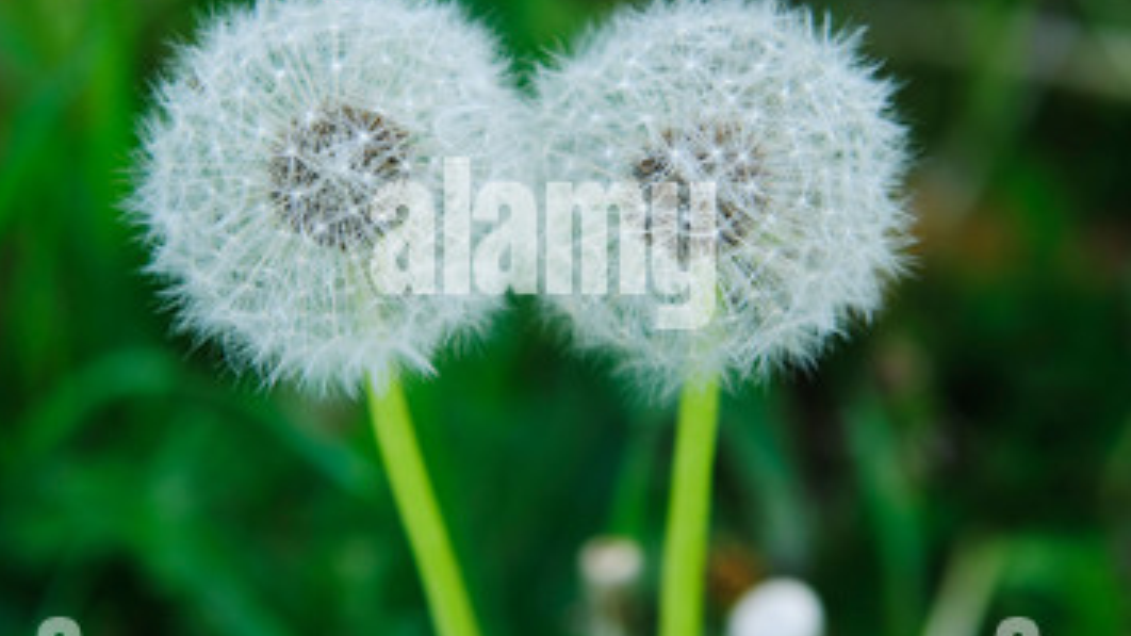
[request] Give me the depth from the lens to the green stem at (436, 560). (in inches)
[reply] Looks like 11.4 in.
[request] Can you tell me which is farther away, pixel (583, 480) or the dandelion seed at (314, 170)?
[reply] Pixel (583, 480), I'd say.
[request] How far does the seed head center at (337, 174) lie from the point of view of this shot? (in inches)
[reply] Depth: 10.5 in.
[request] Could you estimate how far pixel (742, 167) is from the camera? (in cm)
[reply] I'd estimate 27.2 cm.
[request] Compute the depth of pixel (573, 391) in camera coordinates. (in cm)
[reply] The camera is 42.6 cm from pixel (573, 391).
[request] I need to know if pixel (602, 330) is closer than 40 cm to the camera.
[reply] Yes
